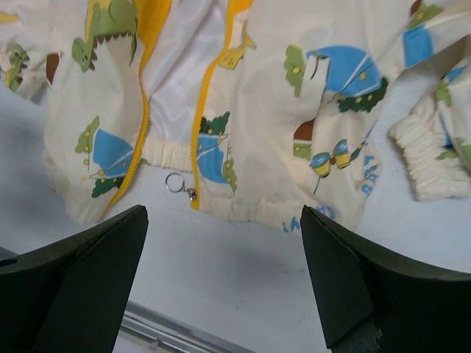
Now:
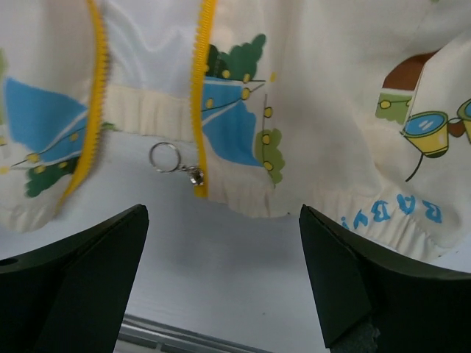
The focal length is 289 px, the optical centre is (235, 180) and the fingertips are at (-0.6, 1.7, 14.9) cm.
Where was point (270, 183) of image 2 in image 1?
[232, 192]
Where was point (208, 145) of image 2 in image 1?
[199, 172]
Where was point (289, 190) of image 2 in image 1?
[244, 198]
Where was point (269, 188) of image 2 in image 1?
[232, 197]
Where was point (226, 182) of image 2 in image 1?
[208, 194]
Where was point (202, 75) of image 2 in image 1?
[197, 132]
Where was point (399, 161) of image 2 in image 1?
[309, 182]
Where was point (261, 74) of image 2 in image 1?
[227, 131]
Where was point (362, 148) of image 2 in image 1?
[288, 175]
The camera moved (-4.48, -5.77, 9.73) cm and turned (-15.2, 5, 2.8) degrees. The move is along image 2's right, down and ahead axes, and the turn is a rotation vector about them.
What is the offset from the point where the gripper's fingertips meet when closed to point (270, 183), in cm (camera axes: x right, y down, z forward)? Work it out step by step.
Match in image 1: (232, 192)
Lens distortion: small
With the camera's turn undone = (232, 192) rotated by (15.2, -5, -2.8) degrees = (205, 115)
Parallax in y = 115 - 183 = -68 px
Pixels from centre = 115 - 180 = -65 px
Depth = (focal length * move down - pixels from centre * move ahead) / parallax = (289 * (-5.77) - (-65) * 9.73) / (-68) = (-1667.53 - (-632.45)) / (-68) = -1035.08 / (-68) = 15.2 cm
Right of the camera = (x - centre x) * depth / focal length = (270 - 235) * 15.2 / 289 = 1.8 cm
Down from the camera = (y - centre y) * depth / focal length = (183 - 180) * 15.2 / 289 = 0.2 cm
Offset = (right, down, depth) - fingertips = (1.8, 0.2, 15.2) - (-0.6, 1.7, 14.9) = (2.4, -1.5, 0.3) cm
If I closed now, would that point be between the fingertips? maybe
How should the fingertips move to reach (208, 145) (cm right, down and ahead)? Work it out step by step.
Match in image 1: (199, 172)
Lens distortion: small
With the camera's turn undone = (199, 172) rotated by (15.2, -5, -2.8) degrees = (168, 95)
Parallax in y = 95 - 145 = -50 px
Pixels from centre = 95 - 180 = -85 px
Depth = (focal length * move down - pixels from centre * move ahead) / parallax = (289 * (-5.77) - (-85) * 9.73) / (-50) = (-1667.53 - (-827.05)) / (-50) = -840.48 / (-50) = 16.8 cm
Right of the camera = (x - centre x) * depth / focal length = (208 - 235) * 16.8 / 289 = -1.6 cm
Down from the camera = (y - centre y) * depth / focal length = (145 - 180) * 16.8 / 289 = -2.0 cm
Offset = (right, down, depth) - fingertips = (-1.6, -2.0, 16.8) - (-0.6, 1.7, 14.9) = (-1.0, -3.7, 1.9) cm
If I closed now, would that point be between the fingertips? no
